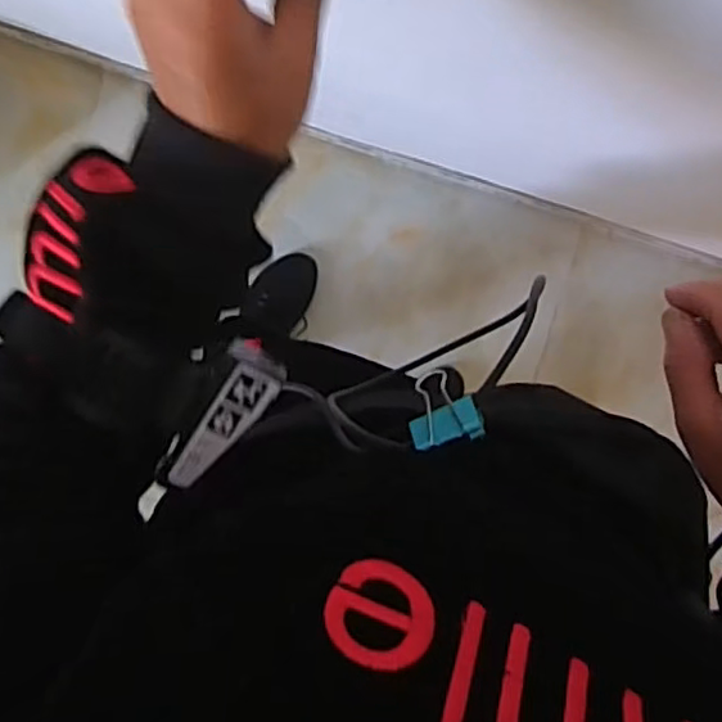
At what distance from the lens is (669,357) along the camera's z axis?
1.178ft

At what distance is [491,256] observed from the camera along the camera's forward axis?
1290mm

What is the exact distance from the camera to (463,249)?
4.260 feet

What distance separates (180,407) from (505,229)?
0.991 meters

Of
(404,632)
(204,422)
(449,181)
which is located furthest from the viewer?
(449,181)

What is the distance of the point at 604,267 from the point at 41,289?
1151 millimetres

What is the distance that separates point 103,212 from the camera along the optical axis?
0.299m

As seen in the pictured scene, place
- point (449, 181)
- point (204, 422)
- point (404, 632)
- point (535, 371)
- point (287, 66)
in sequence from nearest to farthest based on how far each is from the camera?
point (404, 632) < point (287, 66) < point (204, 422) < point (449, 181) < point (535, 371)

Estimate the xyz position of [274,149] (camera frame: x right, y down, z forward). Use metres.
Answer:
(-0.035, -0.085, 0.312)

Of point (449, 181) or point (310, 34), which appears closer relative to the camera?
point (310, 34)

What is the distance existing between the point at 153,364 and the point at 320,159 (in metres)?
0.987

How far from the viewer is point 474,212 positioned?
1282 mm

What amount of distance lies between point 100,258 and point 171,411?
90 mm

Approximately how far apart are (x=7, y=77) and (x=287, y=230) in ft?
1.645

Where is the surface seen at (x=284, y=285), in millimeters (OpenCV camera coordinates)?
(-123, -123, 1273)

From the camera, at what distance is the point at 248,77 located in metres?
0.281

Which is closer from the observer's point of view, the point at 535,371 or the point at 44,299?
the point at 44,299

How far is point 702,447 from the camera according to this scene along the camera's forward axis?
0.340 meters

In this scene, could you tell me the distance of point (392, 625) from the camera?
0.749 feet

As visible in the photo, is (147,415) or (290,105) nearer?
(290,105)

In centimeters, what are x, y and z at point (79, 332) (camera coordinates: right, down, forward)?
(-11.0, -1.2, 31.4)

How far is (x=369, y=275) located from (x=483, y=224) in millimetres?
211

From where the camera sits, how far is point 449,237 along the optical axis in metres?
1.300
